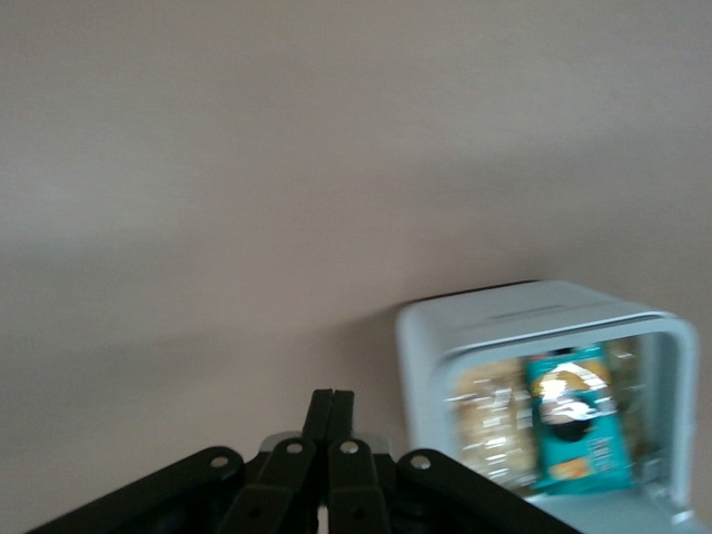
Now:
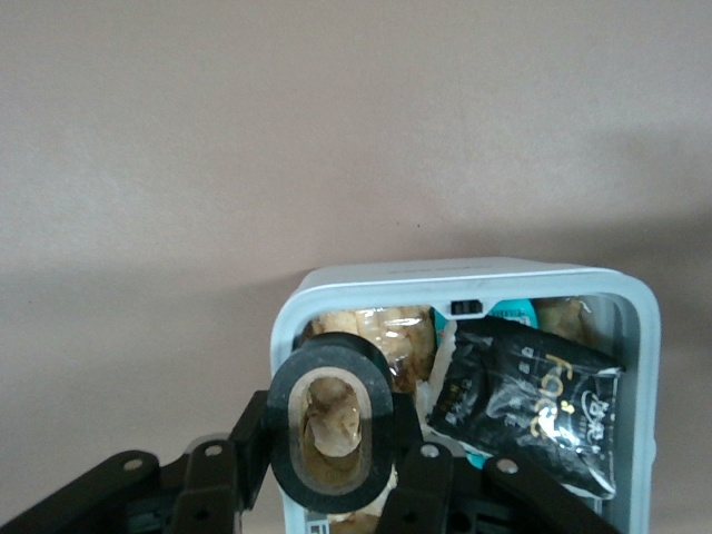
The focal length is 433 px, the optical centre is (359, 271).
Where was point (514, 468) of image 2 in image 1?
on the gripper
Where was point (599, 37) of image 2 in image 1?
[620, 92]
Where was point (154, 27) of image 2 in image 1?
[255, 121]
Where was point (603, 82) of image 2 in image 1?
[625, 129]
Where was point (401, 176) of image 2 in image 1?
[466, 223]
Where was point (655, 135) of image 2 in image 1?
[667, 167]
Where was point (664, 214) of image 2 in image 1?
[676, 230]
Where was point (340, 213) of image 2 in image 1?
[420, 258]
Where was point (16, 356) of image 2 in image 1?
[168, 400]
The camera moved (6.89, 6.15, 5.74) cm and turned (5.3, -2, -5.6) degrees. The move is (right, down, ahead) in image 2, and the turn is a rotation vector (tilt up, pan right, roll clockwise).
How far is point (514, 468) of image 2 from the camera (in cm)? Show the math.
Same point in image 1: it moves with the camera, so can't triangulate
Depth: about 10.6 cm
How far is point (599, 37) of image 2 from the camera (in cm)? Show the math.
Same point in image 1: (620, 92)
Lens distortion: small
Without the rotation = (620, 92) rotated by (-5.3, 2, 5.6) degrees = (647, 160)
Parallax in y = 160 - 37 = 123 px
Pixels from centre = 160 - 271 = -111 px
Depth = (focal length * move down - pixels from centre * move ahead) / parallax = (433 * 6.15 - (-111) * 5.74) / 123 = (2662.95 - (-637.14)) / 123 = 3300.09 / 123 = 26.8 cm
